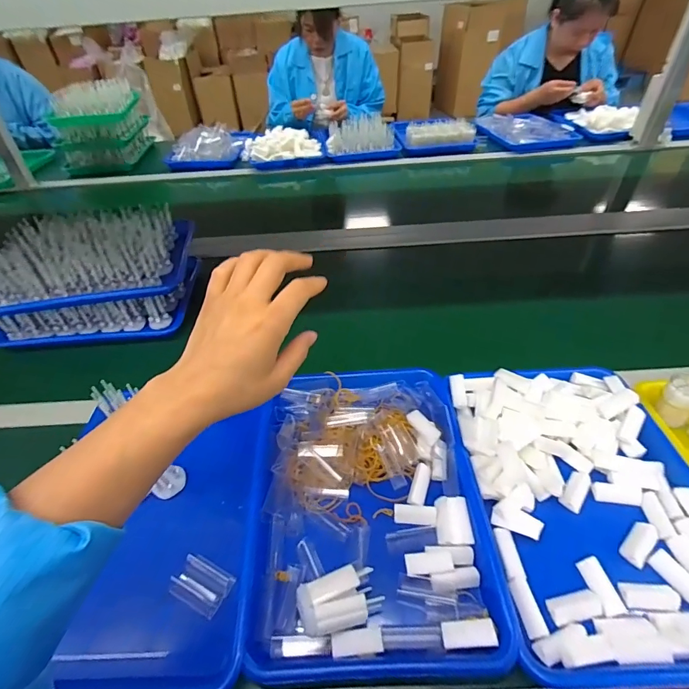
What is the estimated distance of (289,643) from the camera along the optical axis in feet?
1.23

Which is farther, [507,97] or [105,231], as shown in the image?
[507,97]

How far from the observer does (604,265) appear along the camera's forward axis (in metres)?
1.62

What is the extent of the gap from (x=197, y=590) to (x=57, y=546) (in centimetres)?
25.5

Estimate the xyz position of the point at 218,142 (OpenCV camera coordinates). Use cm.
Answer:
(-44.6, -71.4, 132.5)

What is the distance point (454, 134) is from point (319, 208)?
85.6 centimetres

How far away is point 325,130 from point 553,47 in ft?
3.11

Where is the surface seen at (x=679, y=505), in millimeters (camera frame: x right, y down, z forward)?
(356, 170, 452)

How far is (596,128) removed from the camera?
4.489 feet

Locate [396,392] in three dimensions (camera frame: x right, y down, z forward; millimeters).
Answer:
(70, 64, 568)

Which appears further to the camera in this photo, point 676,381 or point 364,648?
point 676,381

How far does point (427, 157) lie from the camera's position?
1.29m

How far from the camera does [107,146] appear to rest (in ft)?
4.32

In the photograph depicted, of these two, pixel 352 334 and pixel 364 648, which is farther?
pixel 352 334

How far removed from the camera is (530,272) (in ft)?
5.19

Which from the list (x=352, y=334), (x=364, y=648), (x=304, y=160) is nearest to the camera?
(x=364, y=648)

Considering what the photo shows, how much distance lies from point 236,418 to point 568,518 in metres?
0.40

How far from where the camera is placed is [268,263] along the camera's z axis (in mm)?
287

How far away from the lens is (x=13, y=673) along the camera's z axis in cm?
20.6

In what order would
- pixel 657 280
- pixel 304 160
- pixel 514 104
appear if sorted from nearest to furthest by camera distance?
pixel 304 160, pixel 514 104, pixel 657 280

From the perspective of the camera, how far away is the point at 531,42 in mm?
1543

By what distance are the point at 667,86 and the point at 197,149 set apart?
4.886ft

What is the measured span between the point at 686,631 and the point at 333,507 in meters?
0.33
